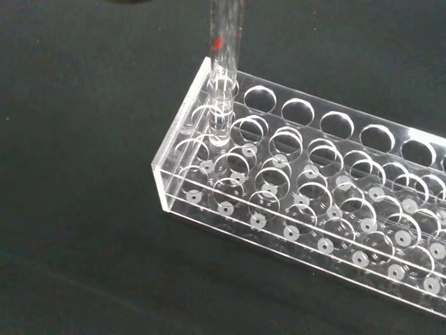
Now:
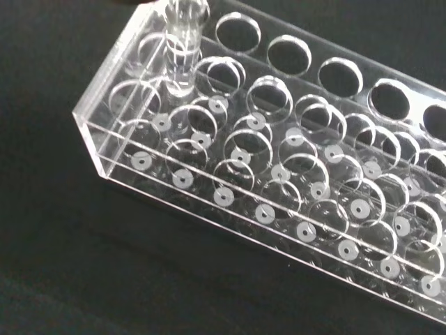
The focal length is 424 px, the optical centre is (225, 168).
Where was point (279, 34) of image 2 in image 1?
[290, 98]
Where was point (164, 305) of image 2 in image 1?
[217, 307]
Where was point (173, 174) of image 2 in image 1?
[219, 204]
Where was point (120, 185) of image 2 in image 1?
[179, 216]
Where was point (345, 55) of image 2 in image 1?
[339, 109]
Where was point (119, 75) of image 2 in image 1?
[179, 136]
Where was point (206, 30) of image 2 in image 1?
[237, 99]
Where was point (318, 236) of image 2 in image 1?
[335, 248]
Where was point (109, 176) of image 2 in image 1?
[170, 210]
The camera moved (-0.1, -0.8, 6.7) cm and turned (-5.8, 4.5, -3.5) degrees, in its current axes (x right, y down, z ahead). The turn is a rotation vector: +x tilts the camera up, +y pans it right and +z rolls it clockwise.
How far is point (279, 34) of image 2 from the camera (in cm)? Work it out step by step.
In image 1: (290, 98)
Lens distortion: small
Corrected for the turn = (290, 98) rotated by (5.8, -4.5, 3.5) degrees = (263, 57)
Disparity in y = 57 - 34 = 23 px
Pixels from centre = 57 - 168 = -111 px
Depth = (focal length · move down - pixels from centre · move ahead) / disparity = (424 · (-0.8) - (-111) · 6.7) / 23 = (-339.2 - (-743.7)) / 23 = 404.5 / 23 = 17.6 cm
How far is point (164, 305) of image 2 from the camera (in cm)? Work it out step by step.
In image 1: (217, 307)
Lens distortion: small
Corrected for the turn = (217, 307) rotated by (5.8, -4.5, 3.5) degrees = (177, 260)
Disparity in y = 260 - 305 = -45 px
Pixels from centre = 260 - 168 = 92 px
Depth = (focal length · move down - pixels from centre · move ahead) / disparity = (424 · (-0.8) - 92 · 6.7) / (-45) = (-339.2 - 616.4) / (-45) = -955.6 / (-45) = 21.2 cm
